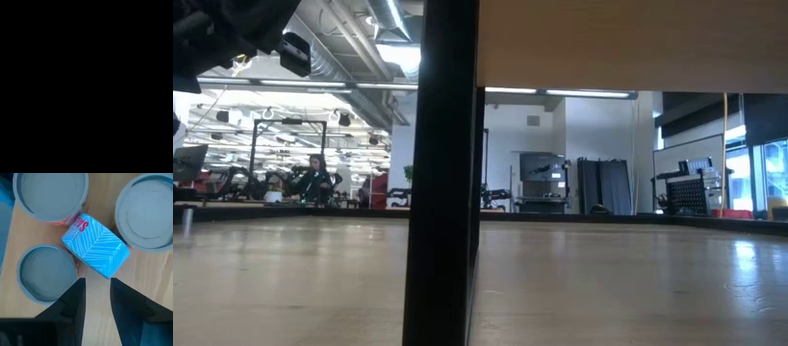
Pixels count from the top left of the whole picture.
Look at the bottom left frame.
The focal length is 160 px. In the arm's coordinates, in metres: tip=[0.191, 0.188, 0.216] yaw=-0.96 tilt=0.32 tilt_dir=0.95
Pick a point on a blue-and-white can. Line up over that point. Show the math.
Blue-and-white can: at (96, 246)
Where the gripper would land: (100, 278)
Offset right in the picture ≈ -0.004 m
Offset up in the picture ≈ 0.028 m
Picture right, in the arm's axes = (cos(yaw), sin(yaw)) = (cos(-0.96), sin(-0.96)) = (0.574, -0.819)
Picture up, in the arm's axes = (-sin(yaw), cos(yaw)) = (0.819, 0.574)
Move = offset right × picture right + offset up × picture up = -0.004 × (0.574, -0.819) + 0.028 × (0.819, 0.574) = (0.021, 0.019) m
New position = tip + move = (0.191, 0.188) + (0.021, 0.019) = (0.212, 0.207) m
Length of the move = √(0.021² + 0.019²) = 0.028 m
Lined up to begin with (within 0.02 m)? 0.028 ≥ 0.02, so no
